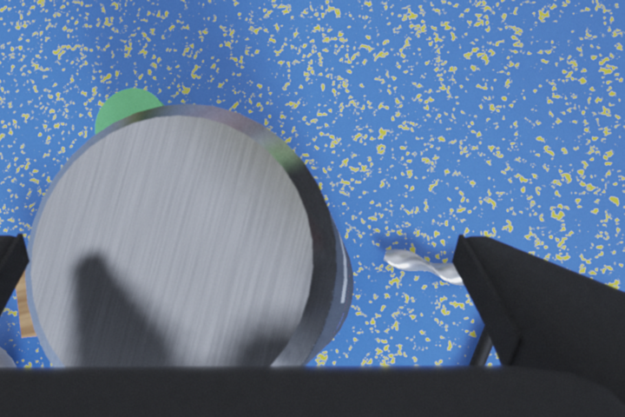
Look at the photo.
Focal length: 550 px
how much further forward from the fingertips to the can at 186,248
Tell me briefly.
Something like 0.5 centimeters.

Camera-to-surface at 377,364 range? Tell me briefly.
Around 21.2 centimeters.

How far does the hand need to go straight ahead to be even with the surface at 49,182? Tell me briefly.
14.1 centimeters more.

